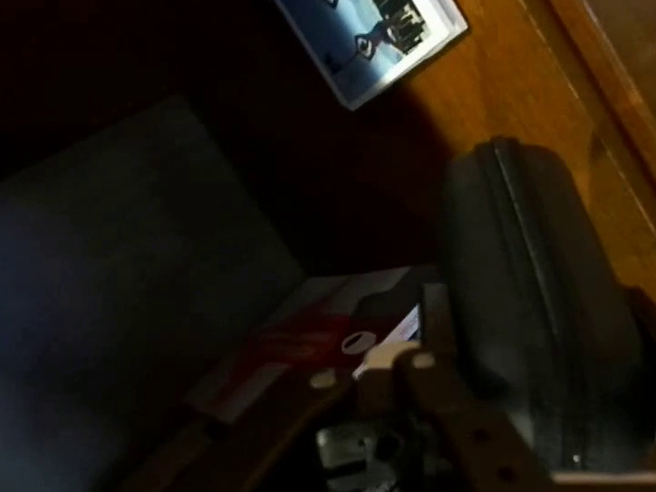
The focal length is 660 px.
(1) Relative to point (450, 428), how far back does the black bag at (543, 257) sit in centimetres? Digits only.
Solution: 6.2
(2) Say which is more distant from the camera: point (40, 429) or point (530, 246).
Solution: point (40, 429)
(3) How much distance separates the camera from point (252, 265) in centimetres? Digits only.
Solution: 63.0
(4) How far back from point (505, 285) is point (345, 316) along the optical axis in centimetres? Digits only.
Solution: 33.9
